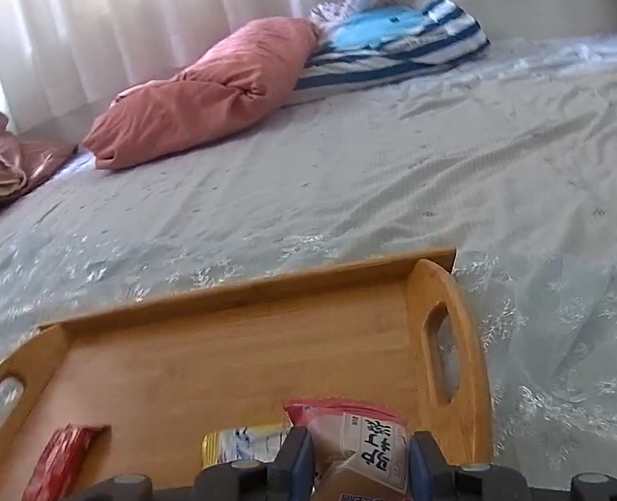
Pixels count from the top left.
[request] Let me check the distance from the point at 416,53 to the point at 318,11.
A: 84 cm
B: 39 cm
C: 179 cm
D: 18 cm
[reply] B
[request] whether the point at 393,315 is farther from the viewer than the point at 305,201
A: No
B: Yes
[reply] A
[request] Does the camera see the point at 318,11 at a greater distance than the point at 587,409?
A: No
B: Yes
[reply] B
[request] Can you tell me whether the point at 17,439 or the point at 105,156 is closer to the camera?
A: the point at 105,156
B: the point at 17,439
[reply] B
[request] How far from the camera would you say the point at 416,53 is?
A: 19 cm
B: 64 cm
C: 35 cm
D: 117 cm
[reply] D
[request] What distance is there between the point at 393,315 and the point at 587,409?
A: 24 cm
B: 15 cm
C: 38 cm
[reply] B
